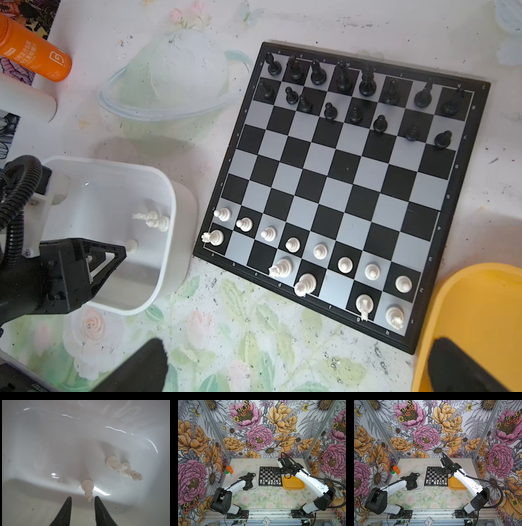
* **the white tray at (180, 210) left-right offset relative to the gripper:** 138 mm to the left.
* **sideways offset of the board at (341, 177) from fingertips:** 54 mm to the right.
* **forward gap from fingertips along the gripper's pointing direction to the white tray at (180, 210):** 223 mm.
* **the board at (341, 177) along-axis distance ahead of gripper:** 235 mm.
